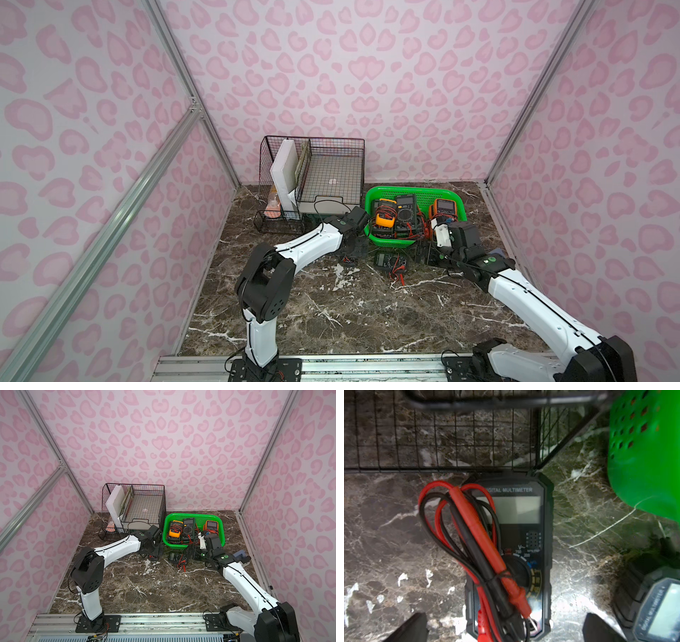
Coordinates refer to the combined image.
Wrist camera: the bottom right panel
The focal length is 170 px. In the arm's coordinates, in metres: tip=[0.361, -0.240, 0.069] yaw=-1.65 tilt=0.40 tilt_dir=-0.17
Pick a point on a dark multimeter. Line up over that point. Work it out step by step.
Dark multimeter: at (539, 560)
Where the gripper would land: (504, 617)
Error right in the picture ≈ 0.027 m
Error up in the picture ≈ 0.026 m
Picture right, in the arm's axes = (cos(yaw), sin(yaw)) = (cos(-1.65), sin(-1.65)) = (-0.079, -0.997)
Picture up, in the arm's axes = (-sin(yaw), cos(yaw)) = (0.997, -0.079)
Move = error right × picture right + error up × picture up = 0.027 × (-0.079, -0.997) + 0.026 × (0.997, -0.079) = (0.024, -0.029) m
New position = tip + move = (0.361, -0.240) + (0.024, -0.029) = (0.385, -0.269) m
Distance to move = √(0.024² + (-0.029)²) = 0.038 m
Lined up to begin with (within 0.02 m)? 0.038 ≥ 0.02, so no
